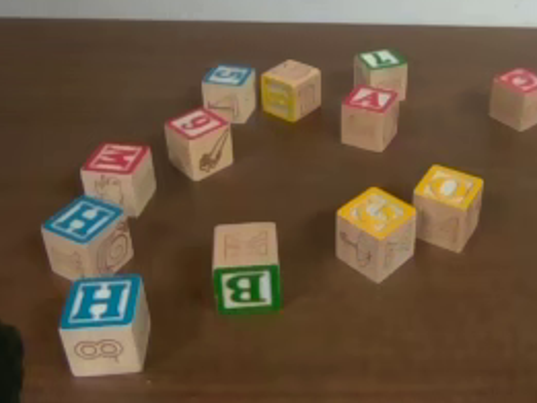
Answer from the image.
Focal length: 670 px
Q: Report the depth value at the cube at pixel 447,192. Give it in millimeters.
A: Approximately 350 millimeters.
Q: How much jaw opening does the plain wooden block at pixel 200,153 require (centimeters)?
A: Close to 4.2 centimeters.
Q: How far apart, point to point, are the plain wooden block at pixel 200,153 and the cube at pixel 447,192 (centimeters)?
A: Roughly 14.8 centimeters.
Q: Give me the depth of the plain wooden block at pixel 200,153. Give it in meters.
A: The camera is 0.397 meters from the plain wooden block at pixel 200,153.
